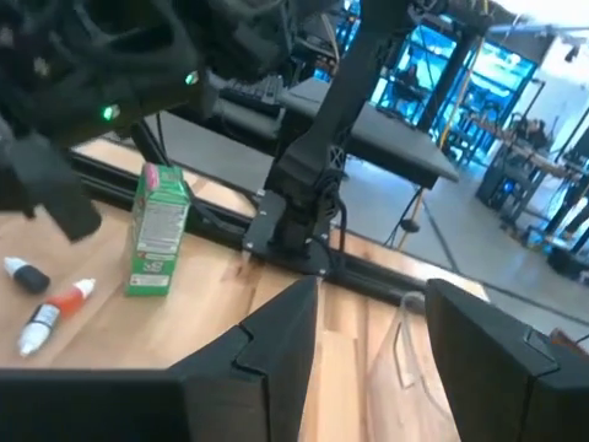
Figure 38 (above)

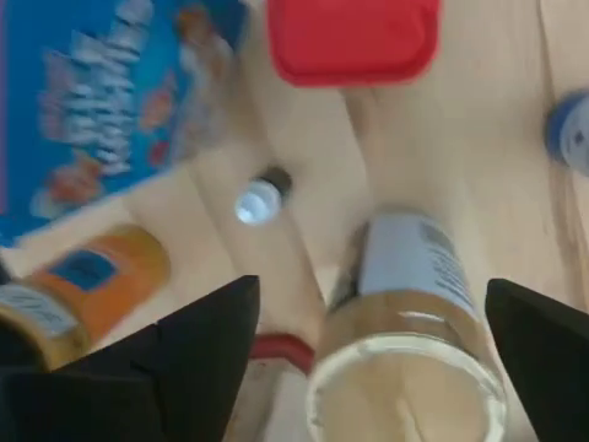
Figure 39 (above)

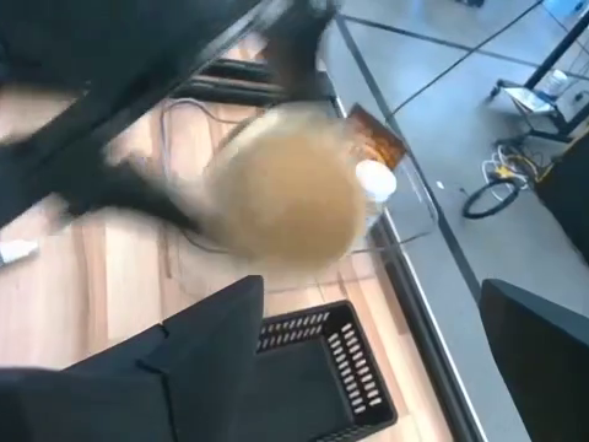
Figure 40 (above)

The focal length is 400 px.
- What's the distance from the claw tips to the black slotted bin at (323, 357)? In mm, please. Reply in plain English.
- approx 301mm
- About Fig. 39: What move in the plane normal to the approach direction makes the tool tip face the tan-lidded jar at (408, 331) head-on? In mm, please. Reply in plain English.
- Jog 7mm right and 9mm down.
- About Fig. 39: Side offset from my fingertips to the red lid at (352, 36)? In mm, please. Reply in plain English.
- Looks like 8mm left.
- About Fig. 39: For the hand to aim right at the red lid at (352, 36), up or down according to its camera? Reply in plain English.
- Nudge it up.
